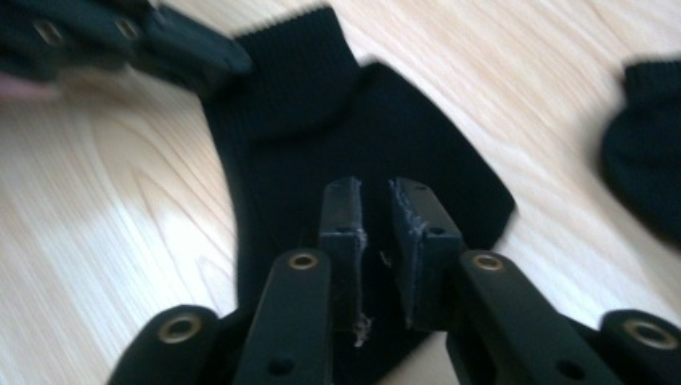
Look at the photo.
distance between the surface at column 440, row 270 and the surface at column 45, row 153 - 17.5 centimetres
farther of the surface at column 461, row 151 and the surface at column 440, row 270 - the surface at column 461, row 151
the surface at column 45, row 153 z-depth - 15.4 centimetres
larger camera distance the surface at column 114, row 276 or the surface at column 514, row 44 - the surface at column 514, row 44
line length the surface at column 514, row 44 to the surface at column 569, row 183 - 7.4 centimetres
